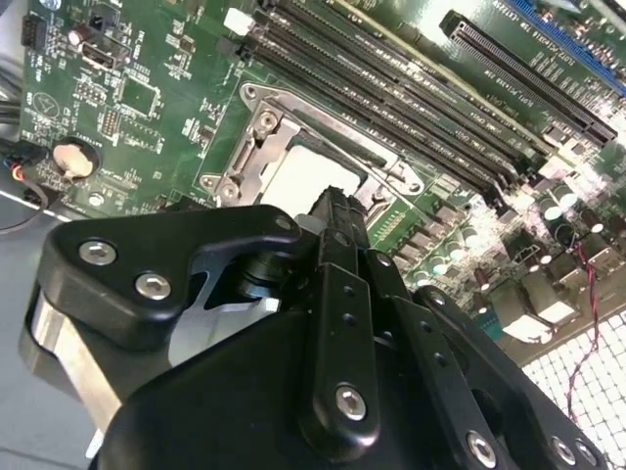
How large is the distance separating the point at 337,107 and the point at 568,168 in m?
0.117

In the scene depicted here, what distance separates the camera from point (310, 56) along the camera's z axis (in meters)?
0.162

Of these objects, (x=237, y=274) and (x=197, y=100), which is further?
(x=197, y=100)

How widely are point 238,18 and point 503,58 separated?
103 millimetres

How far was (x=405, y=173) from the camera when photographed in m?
0.195

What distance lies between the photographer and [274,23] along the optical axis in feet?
0.505

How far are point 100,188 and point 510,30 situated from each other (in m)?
0.215

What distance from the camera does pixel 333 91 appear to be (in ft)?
0.560

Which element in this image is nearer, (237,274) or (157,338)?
(157,338)

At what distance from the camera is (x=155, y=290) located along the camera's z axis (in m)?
0.069

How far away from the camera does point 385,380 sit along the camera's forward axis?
80 millimetres

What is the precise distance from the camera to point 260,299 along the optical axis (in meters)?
0.108

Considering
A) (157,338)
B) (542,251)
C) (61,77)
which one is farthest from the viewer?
(542,251)

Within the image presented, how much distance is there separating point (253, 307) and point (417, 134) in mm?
121

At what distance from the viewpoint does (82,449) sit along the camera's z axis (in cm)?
15.8

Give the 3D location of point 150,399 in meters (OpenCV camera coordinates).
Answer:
(-0.023, 0.024, 0.056)

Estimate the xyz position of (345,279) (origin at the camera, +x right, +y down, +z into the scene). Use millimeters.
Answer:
(9, 11, 96)

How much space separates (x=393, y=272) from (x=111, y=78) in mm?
154

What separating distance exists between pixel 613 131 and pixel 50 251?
0.681 feet

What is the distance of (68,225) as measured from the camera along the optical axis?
72mm

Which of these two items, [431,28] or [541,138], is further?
[541,138]

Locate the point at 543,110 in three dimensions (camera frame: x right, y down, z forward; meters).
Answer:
(0.103, -0.055, 0.171)

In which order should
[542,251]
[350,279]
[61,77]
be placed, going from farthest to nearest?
[542,251] > [61,77] > [350,279]
